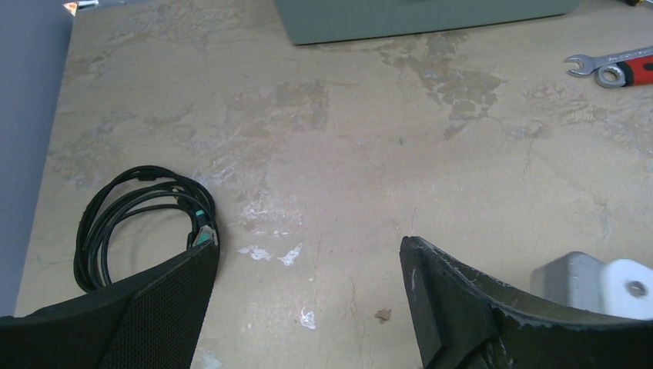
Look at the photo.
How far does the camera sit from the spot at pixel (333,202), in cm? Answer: The camera is 39.3 centimeters from the spot at pixel (333,202).
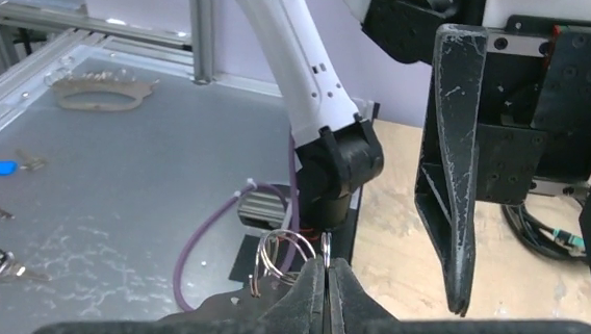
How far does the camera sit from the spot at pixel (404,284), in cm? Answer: The camera is 52.1 centimeters from the spot at pixel (404,284).
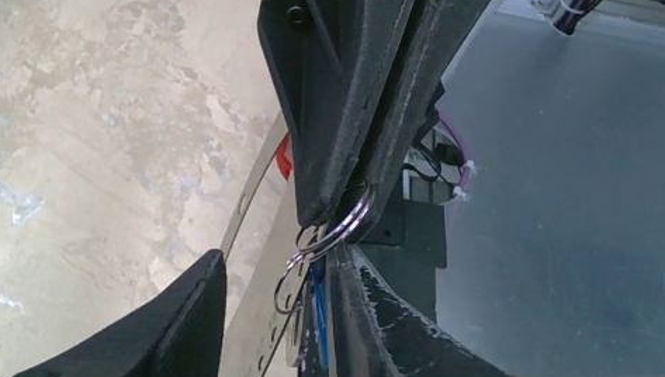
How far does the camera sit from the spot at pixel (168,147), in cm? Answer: The camera is 56.8 centimeters from the spot at pixel (168,147).
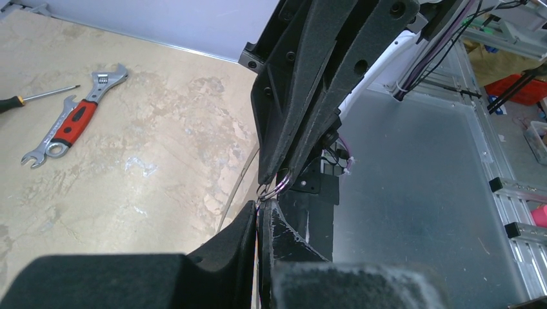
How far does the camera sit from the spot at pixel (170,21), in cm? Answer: The camera is 71.3 centimeters from the spot at pixel (170,21).
